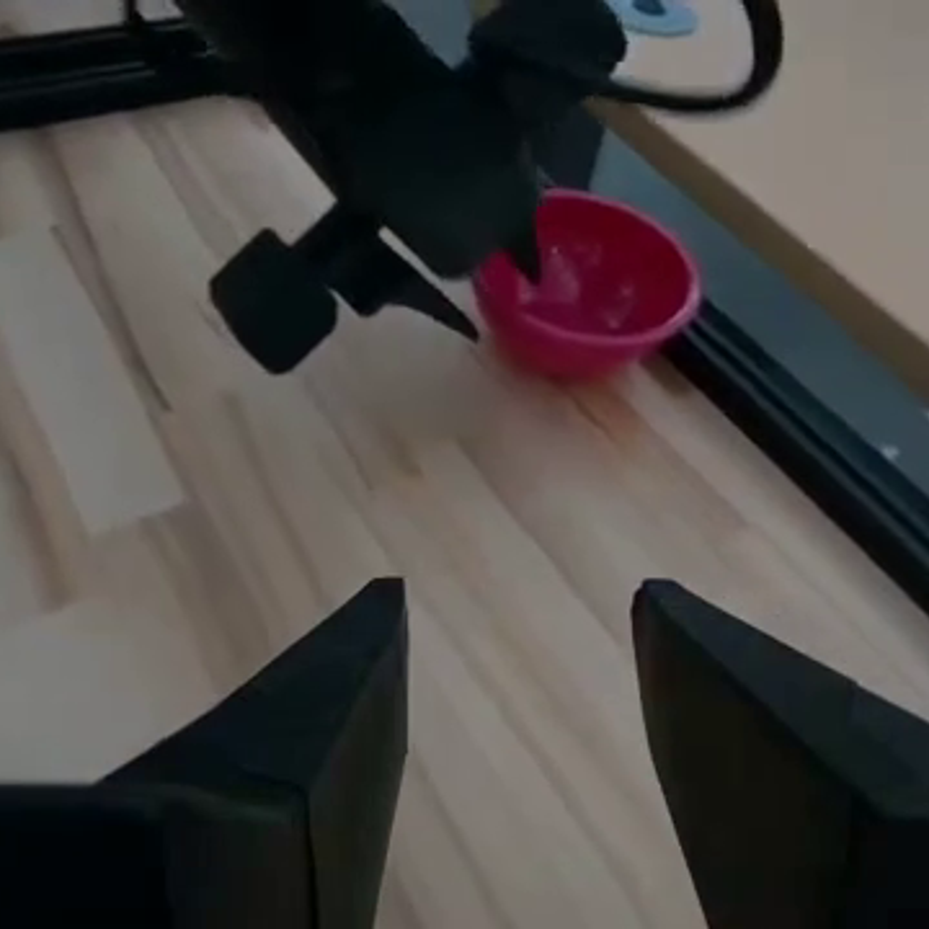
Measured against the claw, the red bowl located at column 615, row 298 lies right.
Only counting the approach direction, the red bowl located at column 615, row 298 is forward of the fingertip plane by 34.8 centimeters.
